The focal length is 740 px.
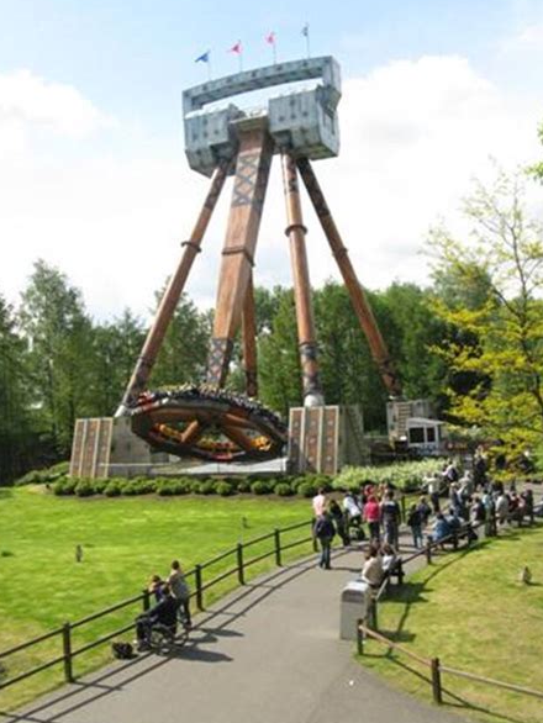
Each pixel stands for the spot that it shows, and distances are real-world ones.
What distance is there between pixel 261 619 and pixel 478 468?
18532 mm

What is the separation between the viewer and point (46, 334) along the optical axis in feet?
215

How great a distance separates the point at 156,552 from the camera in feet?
75.1

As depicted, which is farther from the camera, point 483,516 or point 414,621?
point 483,516

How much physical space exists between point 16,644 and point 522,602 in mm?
10895

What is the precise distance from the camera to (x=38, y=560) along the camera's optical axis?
2266 cm

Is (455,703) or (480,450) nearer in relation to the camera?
(455,703)

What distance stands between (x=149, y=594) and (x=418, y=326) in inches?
2274

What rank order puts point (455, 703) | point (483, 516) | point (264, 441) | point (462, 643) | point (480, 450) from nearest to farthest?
point (455, 703) < point (462, 643) < point (483, 516) < point (480, 450) < point (264, 441)

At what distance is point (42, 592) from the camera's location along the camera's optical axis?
60.9 feet

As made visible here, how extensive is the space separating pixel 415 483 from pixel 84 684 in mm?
20855

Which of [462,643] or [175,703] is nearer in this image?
[175,703]

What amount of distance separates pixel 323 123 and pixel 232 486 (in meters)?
26.9

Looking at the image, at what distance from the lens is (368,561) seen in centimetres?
1656

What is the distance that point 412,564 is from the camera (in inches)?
796

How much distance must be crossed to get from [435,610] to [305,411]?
23.3 meters

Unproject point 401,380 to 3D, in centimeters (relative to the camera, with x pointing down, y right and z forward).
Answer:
(184, 1256, 7143)

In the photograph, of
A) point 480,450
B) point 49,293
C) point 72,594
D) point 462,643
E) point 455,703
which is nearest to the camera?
point 455,703

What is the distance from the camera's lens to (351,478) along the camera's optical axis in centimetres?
3313

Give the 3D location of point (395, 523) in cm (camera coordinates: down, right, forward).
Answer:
(472, 361, 2157)

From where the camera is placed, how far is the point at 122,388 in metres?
68.5

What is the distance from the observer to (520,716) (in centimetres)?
1119

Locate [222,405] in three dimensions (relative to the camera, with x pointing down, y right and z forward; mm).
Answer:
(2306, -2567, 38924)
